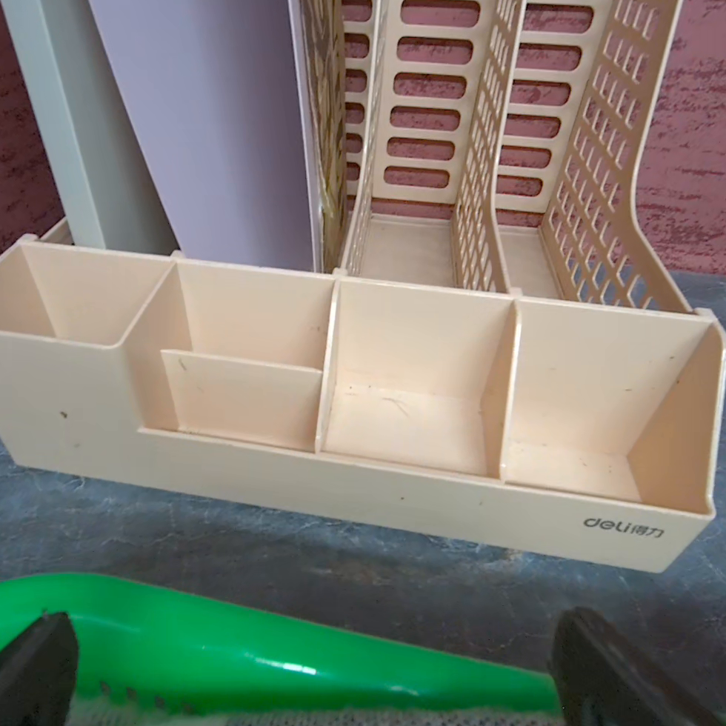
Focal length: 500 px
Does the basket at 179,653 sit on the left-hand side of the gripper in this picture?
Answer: Yep.
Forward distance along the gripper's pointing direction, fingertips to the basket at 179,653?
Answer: ~1.3 centimeters.
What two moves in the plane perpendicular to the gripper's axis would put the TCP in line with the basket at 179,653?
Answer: Left 3.2 centimeters, down 2.5 centimeters.
